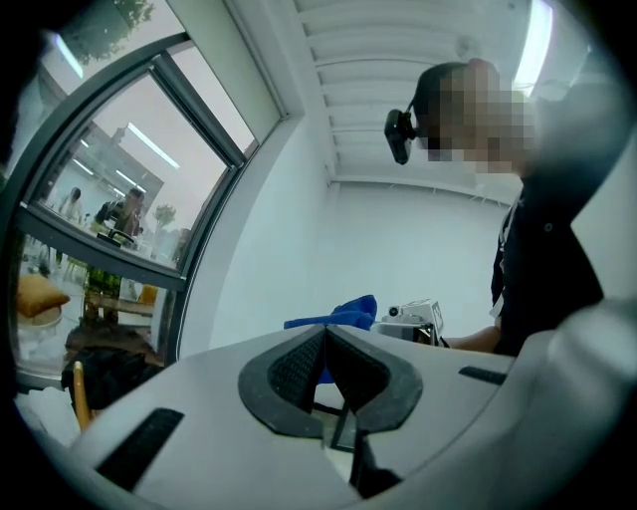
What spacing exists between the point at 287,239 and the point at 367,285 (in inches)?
35.56

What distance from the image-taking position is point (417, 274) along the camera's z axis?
1.366 meters

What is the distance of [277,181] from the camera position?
0.868 metres

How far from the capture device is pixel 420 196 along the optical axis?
1.639m

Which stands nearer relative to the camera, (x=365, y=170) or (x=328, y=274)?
(x=328, y=274)

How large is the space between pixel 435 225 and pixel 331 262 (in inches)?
50.76

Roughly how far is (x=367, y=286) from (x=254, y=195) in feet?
4.118

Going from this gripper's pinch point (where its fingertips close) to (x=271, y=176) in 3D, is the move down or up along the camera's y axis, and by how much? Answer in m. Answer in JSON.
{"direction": "up", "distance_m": 0.501}

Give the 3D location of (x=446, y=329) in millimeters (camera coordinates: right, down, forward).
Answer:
(1249, 751, 1122)

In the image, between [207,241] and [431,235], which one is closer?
[207,241]

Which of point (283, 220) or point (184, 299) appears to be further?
point (283, 220)

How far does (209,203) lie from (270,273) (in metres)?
0.558

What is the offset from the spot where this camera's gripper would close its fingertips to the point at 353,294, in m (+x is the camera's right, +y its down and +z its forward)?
(0.333, 0.356, 1.324)

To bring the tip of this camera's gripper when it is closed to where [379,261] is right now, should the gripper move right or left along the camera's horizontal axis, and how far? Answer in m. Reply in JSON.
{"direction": "right", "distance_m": 0.617}

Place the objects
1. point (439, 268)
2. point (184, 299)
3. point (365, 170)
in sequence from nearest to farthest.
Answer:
point (184, 299), point (439, 268), point (365, 170)

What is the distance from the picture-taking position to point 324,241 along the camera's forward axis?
5.498 ft

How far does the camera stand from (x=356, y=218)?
5.600 feet

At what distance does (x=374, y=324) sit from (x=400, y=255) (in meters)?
1.517

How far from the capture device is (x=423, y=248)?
1.433 metres

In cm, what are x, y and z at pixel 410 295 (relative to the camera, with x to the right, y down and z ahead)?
(89.7, 41.7, 131.8)

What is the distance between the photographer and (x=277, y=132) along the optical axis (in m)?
0.973

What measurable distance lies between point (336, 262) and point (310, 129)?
4.354 feet

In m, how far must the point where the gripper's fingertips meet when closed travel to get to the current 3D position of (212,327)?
0.692

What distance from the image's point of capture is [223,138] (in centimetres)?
66.5

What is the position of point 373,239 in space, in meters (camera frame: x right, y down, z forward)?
(0.594, -0.146, 1.581)

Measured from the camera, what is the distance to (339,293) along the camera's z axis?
145.9 cm

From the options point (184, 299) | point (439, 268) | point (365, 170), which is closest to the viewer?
point (184, 299)
